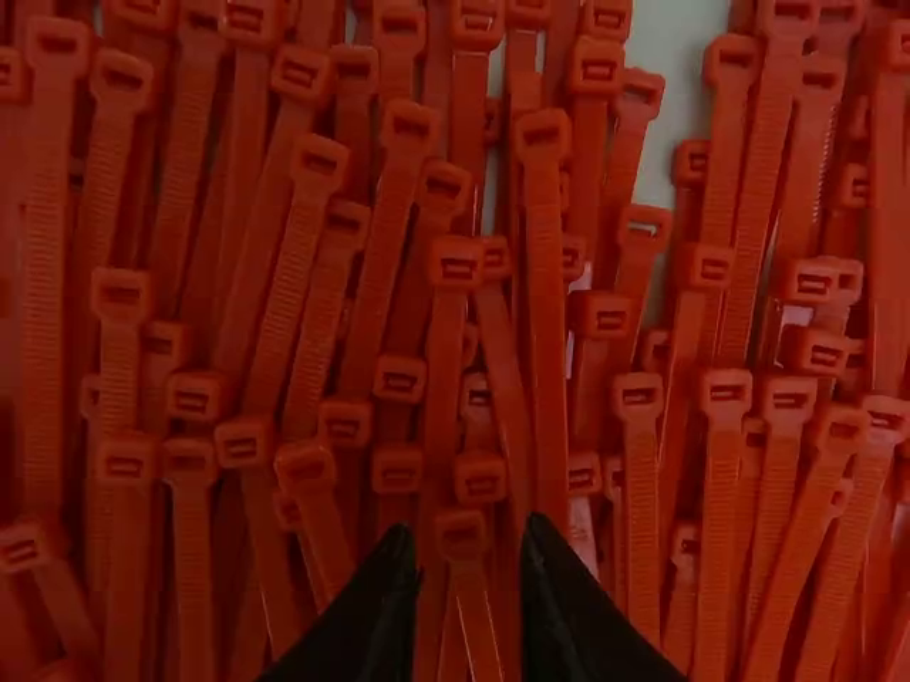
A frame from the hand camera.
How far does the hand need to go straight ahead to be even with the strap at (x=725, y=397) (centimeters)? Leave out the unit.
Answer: 1.6
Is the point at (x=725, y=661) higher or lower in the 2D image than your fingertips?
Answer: lower
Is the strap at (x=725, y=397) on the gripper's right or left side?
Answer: right
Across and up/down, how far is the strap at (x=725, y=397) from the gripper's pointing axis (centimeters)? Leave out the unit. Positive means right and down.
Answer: (4.6, -2.1)
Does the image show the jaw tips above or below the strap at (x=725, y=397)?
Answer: below
